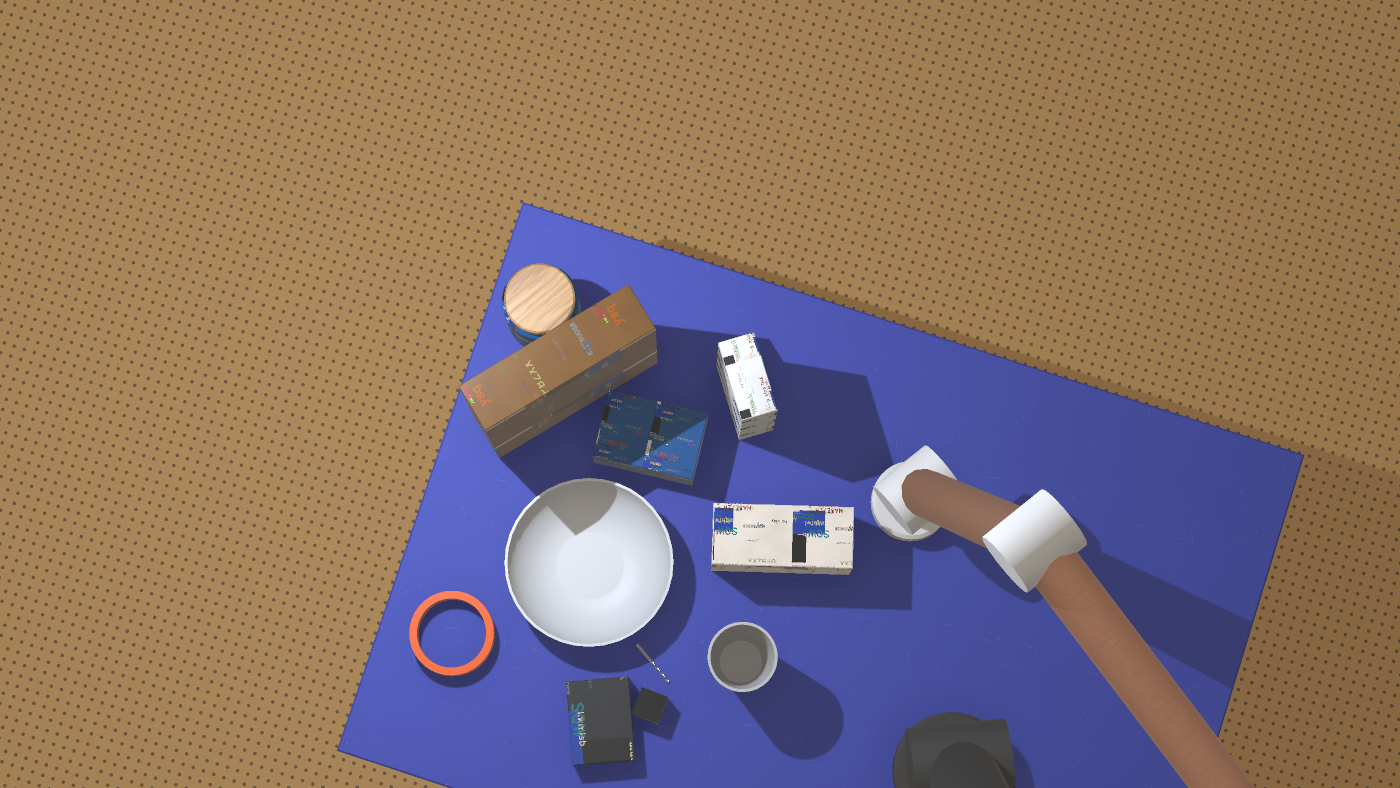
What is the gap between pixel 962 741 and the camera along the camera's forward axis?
135.67 inches

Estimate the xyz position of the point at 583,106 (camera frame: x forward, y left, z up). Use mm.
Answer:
(4327, 153, 379)

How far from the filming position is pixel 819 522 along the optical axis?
3.56 meters

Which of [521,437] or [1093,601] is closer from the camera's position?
[1093,601]

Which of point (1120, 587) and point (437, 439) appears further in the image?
point (437, 439)

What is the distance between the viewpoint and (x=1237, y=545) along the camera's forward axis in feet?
11.96

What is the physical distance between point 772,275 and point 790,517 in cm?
79.6

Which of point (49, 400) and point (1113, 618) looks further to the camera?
point (49, 400)

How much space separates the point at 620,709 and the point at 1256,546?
28.67 inches

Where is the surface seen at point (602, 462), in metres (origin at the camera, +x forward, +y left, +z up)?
(3.631, 0.108, -0.076)

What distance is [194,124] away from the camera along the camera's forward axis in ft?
14.18

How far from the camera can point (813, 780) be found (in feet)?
11.85

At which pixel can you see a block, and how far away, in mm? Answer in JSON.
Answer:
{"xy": [650, 705], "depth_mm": 3589}

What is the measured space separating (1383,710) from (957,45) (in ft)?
3.37

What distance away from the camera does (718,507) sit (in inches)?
140.07

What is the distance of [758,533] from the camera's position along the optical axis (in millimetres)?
3554

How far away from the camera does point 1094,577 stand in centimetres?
304.6

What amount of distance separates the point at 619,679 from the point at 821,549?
266 millimetres
